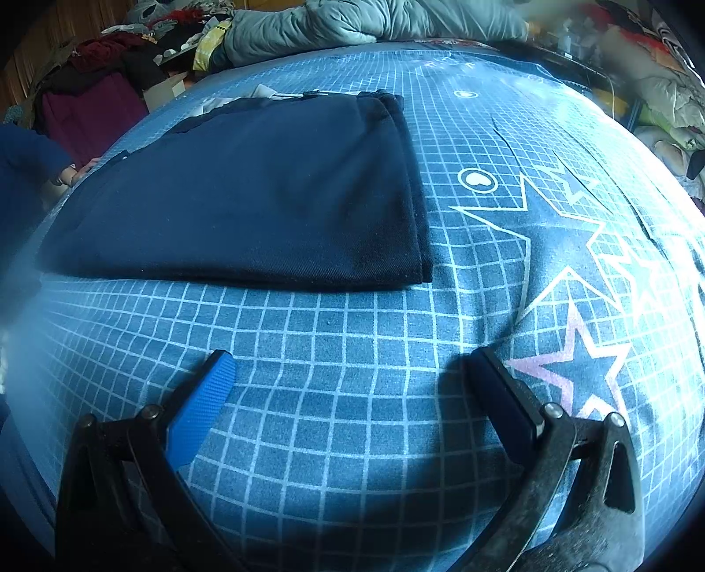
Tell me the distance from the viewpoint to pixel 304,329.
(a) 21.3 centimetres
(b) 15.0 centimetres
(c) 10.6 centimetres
(c) 10.6 centimetres
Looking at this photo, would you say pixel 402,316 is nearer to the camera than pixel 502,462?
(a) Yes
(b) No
(b) No
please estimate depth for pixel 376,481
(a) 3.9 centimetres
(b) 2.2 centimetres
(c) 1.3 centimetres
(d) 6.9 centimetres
(d) 6.9 centimetres
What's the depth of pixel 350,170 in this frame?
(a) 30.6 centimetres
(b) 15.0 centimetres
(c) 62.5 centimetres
(b) 15.0 centimetres
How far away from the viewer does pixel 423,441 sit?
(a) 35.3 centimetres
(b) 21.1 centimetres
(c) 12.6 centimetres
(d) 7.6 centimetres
(d) 7.6 centimetres
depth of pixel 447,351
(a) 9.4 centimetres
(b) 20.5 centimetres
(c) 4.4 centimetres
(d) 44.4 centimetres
(a) 9.4 centimetres
